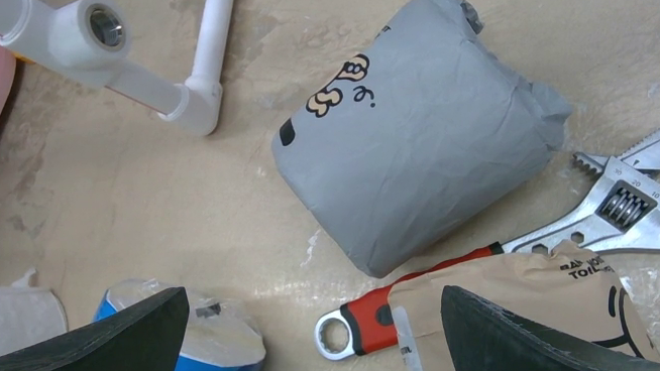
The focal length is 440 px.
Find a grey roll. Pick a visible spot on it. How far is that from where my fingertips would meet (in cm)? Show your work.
Where the fingertips would meet: at (310, 290), depth ≈ 14.6 cm
Grey roll: at (408, 127), depth ≈ 20.8 cm
Ahead = object depth − fingertip depth = 20.8 − 14.6 = 6.2 cm
Right of the fingertips ≈ 4.5 cm
Down from the fingertips ≈ -6.2 cm
Straight-line distance = √(ahead² + right² + down²) = √(6.2² + 4.5² + (-6.2)²) = 9.9 cm
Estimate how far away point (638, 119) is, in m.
0.250
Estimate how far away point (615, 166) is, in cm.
23.5
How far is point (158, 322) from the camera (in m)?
0.116
